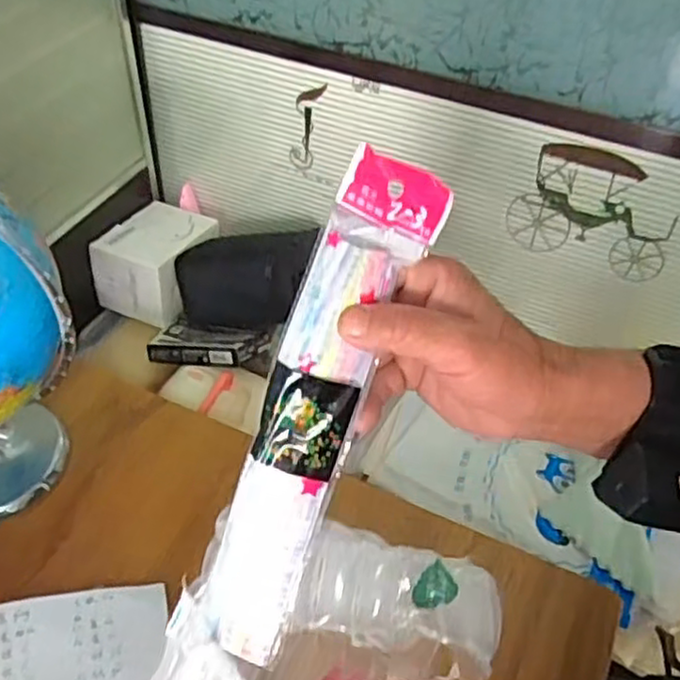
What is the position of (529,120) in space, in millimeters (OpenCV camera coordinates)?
(200, -231, 791)

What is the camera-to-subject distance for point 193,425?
72.6cm

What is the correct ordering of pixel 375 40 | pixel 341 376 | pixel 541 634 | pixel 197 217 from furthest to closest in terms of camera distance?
pixel 197 217 > pixel 375 40 > pixel 541 634 > pixel 341 376

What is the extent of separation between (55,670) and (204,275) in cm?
52.7

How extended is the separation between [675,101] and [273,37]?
17.20 inches

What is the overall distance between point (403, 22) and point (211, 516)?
547 millimetres

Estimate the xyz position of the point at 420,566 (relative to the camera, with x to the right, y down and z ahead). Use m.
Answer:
(0.044, 0.128, 0.391)

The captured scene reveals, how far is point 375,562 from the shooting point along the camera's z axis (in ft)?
1.233

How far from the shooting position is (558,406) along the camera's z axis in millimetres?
341

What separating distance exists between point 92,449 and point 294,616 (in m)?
0.421

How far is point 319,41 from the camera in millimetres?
830

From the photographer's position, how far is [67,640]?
53.4 centimetres

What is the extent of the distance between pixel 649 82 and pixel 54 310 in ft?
1.958

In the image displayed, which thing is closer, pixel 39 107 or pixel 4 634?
pixel 4 634

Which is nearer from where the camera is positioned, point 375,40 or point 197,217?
point 375,40

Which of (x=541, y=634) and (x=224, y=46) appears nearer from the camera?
(x=541, y=634)

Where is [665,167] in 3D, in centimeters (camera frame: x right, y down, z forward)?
(33.6, -17.5, 76.7)

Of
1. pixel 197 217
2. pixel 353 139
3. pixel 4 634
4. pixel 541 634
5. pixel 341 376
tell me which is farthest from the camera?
pixel 197 217

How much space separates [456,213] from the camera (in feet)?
2.934

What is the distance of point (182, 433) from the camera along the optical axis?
2.362ft

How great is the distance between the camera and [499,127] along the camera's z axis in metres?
0.810

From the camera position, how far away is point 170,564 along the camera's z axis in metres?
0.618

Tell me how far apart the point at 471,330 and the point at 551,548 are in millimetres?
531
